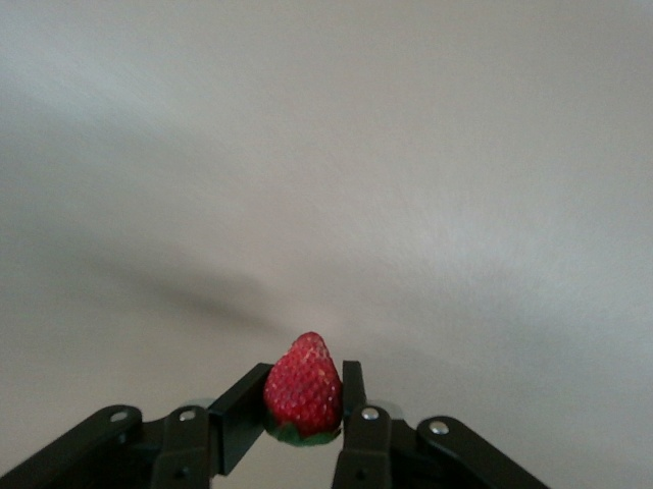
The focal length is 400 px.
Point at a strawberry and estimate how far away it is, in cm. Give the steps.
Location: (302, 392)
Opposite edges: (302, 334), (302, 444)
Size in the image = 444 - 334 = 110 px
Physical size ~ 3.7 cm
Depth = focal length * physical size / size in the image = 400 * 3.7 / 110 = 13.5 cm
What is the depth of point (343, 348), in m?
0.24
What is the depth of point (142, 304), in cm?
22.2
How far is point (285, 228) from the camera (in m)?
0.23
